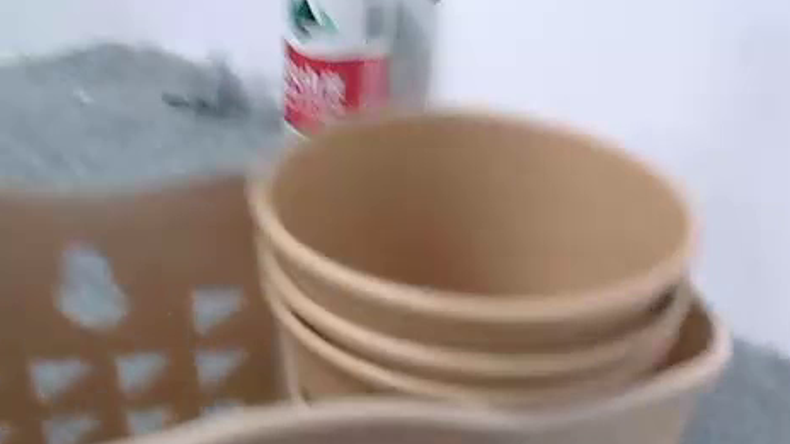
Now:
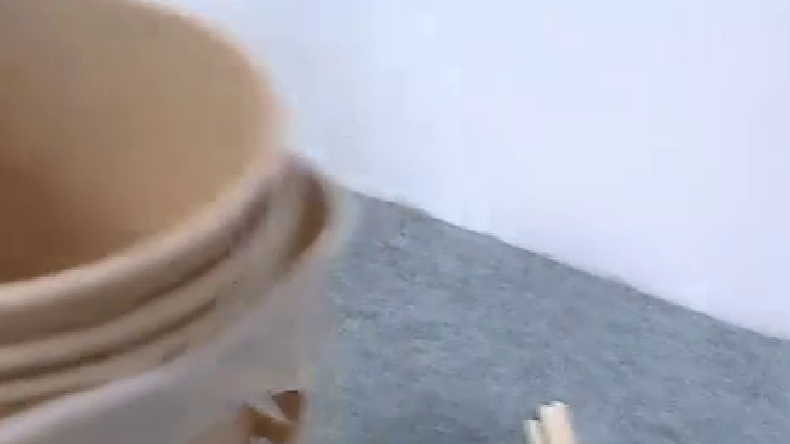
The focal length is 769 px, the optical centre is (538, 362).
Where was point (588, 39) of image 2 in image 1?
out of view
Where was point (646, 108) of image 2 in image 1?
out of view
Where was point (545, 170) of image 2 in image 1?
out of view
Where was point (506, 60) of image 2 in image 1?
out of view
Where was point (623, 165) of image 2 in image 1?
out of view
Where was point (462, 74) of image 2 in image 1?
out of view
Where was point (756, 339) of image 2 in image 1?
out of view
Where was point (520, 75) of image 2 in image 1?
out of view
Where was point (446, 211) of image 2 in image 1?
out of view
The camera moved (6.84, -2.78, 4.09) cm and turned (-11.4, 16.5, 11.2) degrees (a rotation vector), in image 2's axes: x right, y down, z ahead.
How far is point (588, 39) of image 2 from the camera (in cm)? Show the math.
Match in image 1: out of view, so can't triangulate
Depth by eye ≈ 35.8 cm
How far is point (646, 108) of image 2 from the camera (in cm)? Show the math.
Match in image 1: out of view, so can't triangulate
Depth by eye ≈ 37.3 cm
